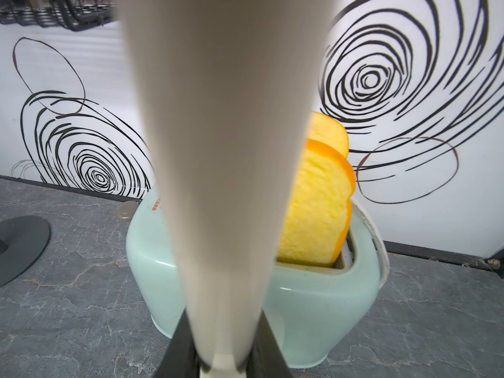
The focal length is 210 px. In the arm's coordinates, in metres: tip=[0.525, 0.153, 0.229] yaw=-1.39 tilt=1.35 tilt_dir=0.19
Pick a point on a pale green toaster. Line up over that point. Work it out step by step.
Pale green toaster: pixel (318, 301)
Spot straight below the gripper: below the picture
Offset right in the picture: about 0.070 m
Offset up in the picture: about 0.030 m
Picture right, in the arm's axes = (cos(yaw), sin(yaw)) = (cos(-1.39), sin(-1.39)) = (0.180, -0.984)
Picture up, in the arm's axes = (-sin(yaw), cos(yaw)) = (0.984, 0.180)
Move = offset right * picture right + offset up * picture up = 0.070 * (0.180, -0.984) + 0.030 * (0.984, 0.180) = (0.042, -0.063) m
New position = tip + move = (0.525, 0.153) + (0.042, -0.063) = (0.567, 0.090) m
Distance to move = sqrt(0.042^2 + (-0.063)^2) = 0.076 m
Lined up before the move (within 0.02 m)? 0.076 >= 0.02, so no
